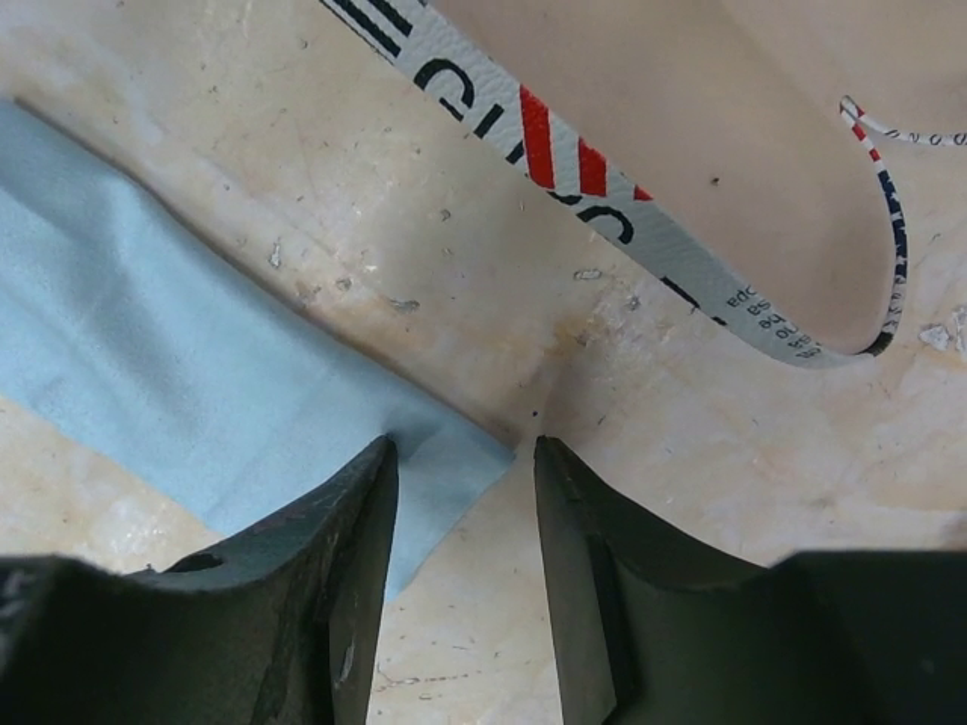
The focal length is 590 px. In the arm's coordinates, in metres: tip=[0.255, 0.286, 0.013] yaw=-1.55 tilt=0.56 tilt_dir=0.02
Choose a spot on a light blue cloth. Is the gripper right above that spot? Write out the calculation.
Light blue cloth: at (139, 343)
Going straight down, the gripper lands at: (468, 446)
Offset right in the picture ≈ -0.079 m
Offset up in the picture ≈ 0.026 m
Picture right, in the arm's axes = (cos(yaw), sin(yaw)) = (cos(-1.55), sin(-1.55)) = (0.021, -1.000)
Picture up, in the arm's axes = (-sin(yaw), cos(yaw)) = (1.000, 0.021)
Move = offset right × picture right + offset up × picture up = -0.079 × (0.021, -1.000) + 0.026 × (1.000, 0.021) = (0.024, 0.080) m
Goal = tip + move = (0.255, 0.286) + (0.024, 0.080) = (0.279, 0.366) m
Length of the move = √(0.024² + 0.080²) = 0.084 m
Lined up (within 0.02 m)? 0.084 ≥ 0.02, so no
